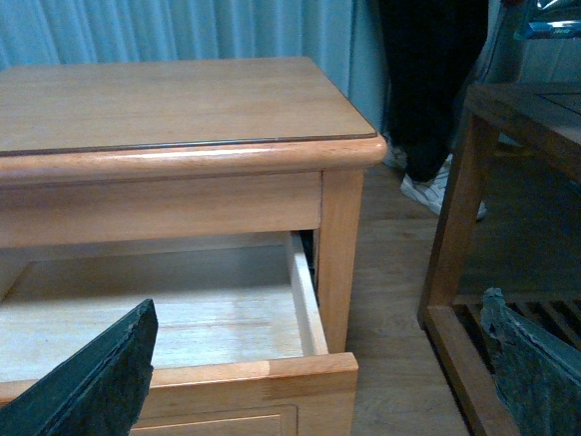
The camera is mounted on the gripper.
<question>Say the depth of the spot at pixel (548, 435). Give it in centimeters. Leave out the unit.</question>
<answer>7.9</answer>
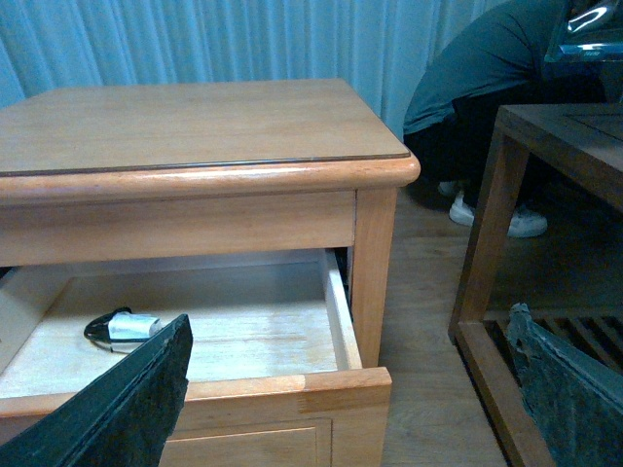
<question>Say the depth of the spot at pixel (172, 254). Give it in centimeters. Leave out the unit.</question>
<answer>36.1</answer>
